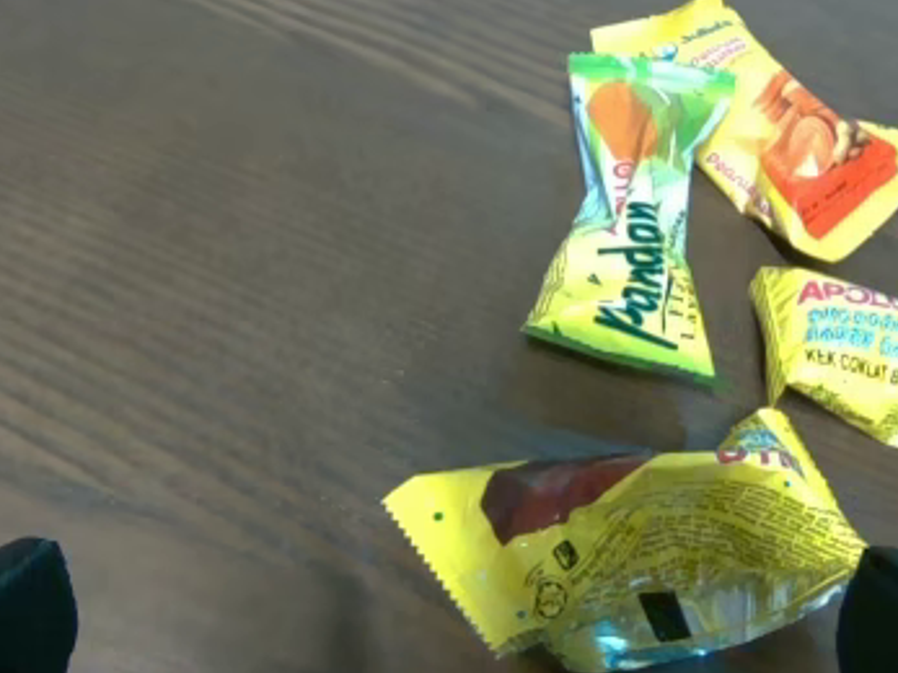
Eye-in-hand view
The yellow snack packet at <632, 560> is located 9.8 cm from the end effector's fingertips.
